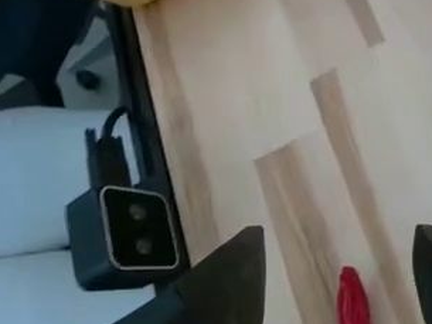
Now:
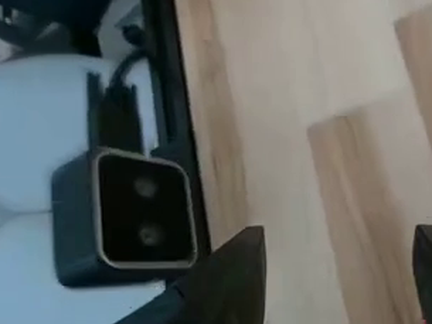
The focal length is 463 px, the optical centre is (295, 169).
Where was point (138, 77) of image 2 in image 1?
[121, 129]
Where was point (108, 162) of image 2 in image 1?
[109, 194]
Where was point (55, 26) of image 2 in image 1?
[15, 78]
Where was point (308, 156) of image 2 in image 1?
[256, 180]
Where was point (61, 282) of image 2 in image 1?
[81, 285]
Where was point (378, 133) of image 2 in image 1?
[304, 160]
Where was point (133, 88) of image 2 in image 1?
[119, 138]
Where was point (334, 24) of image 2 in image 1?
[269, 84]
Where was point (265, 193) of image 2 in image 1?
[227, 210]
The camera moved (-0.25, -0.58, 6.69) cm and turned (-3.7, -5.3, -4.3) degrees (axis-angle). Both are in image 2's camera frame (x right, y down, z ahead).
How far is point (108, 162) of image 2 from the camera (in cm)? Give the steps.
Match in image 1: (109, 194)
Lens distortion: small
Corrected for the turn = (109, 194) rotated by (3.7, 5.3, 4.3) degrees = (157, 152)
Parallax in x = 157 − 108 = 49 px
Pixels from centre = 157 − 295 = -138 px
Depth = (focal length × move right − pixels from centre × move ahead) ÷ parallax = (463 × (-0.25) − (-138) × 6.69) ÷ 49 = (-115.75 − (-923.22)) ÷ 49 = 807.47 ÷ 49 = 16.5 cm
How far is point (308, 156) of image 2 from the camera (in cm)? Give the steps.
Match in image 1: (256, 180)
Lens distortion: small
Corrected for the turn = (256, 180) rotated by (3.7, 5.3, 4.3) degrees = (299, 149)
Parallax in x = 299 − 308 = -9 px, too small to triangulate
Depth ≈ 17.7 cm
